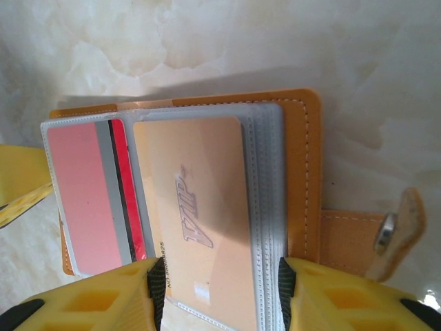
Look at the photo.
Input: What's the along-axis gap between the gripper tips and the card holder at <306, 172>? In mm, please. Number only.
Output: 11
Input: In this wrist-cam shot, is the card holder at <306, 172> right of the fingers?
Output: Yes.
